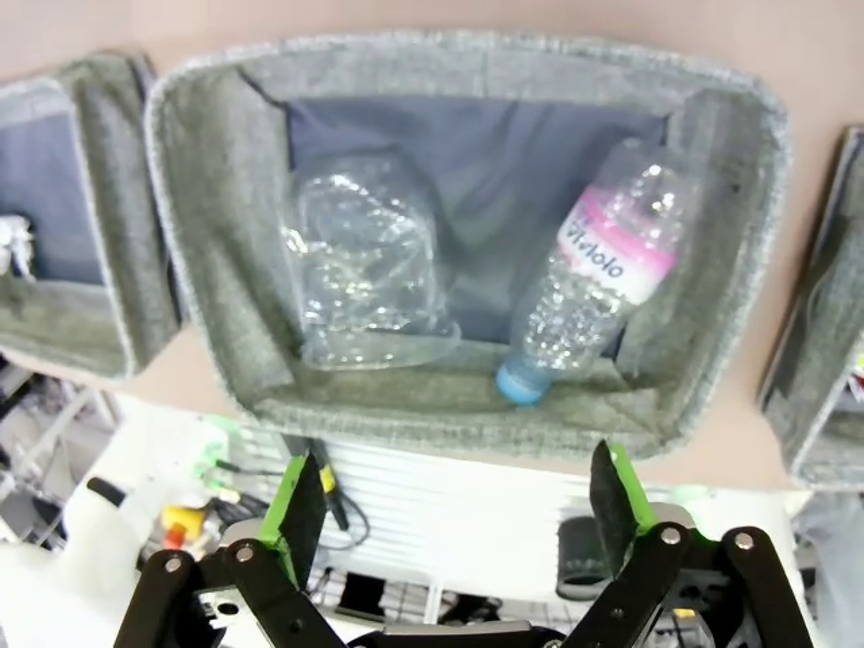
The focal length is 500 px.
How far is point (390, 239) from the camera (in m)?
0.29
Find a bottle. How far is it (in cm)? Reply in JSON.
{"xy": [613, 253], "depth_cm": 21.8}
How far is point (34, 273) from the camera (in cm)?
36.8
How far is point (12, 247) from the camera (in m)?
0.33
